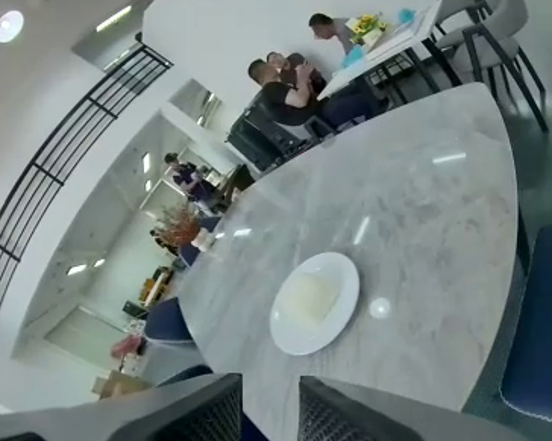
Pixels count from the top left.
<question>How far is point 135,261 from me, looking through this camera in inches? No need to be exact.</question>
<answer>209</answer>
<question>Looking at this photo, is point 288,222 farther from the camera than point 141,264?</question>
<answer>nope</answer>
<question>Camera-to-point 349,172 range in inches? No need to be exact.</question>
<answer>18</answer>
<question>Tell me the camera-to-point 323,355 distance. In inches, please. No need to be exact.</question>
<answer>9</answer>
